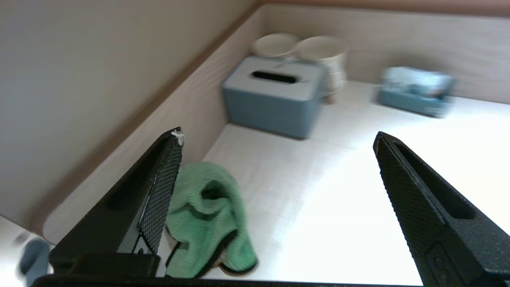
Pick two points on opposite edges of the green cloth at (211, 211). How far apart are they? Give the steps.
True size ≈ 13.2 cm
Opposite edges: (211, 162), (211, 267)
Size in the image = 267 - 162 = 105 px
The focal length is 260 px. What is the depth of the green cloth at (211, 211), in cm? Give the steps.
Distance = focal length · true size / size in the image = 260 · 13.2 / 105 = 32.7 cm
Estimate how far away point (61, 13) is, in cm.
21.7
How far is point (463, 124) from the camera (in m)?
0.462
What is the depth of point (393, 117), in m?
0.489
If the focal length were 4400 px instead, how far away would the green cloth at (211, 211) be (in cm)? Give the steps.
Distance = focal length · true size / size in the image = 4400 · 13.2 / 105 = 553.1 cm
